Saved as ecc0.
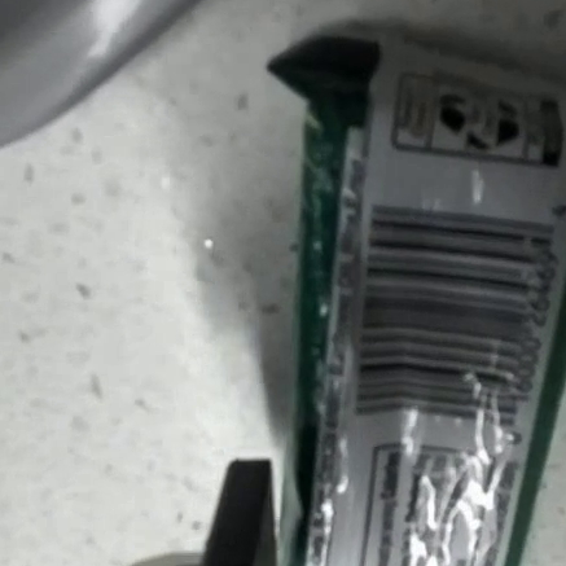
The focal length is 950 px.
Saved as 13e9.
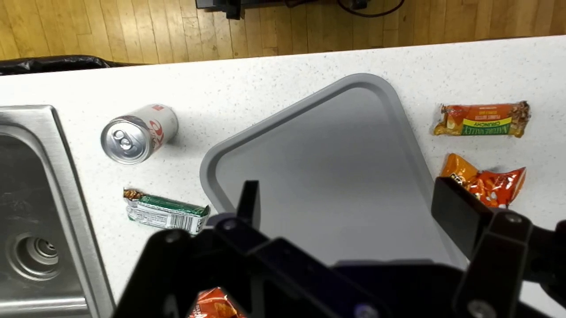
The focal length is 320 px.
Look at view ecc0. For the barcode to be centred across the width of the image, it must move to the left.
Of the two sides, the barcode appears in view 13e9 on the left.
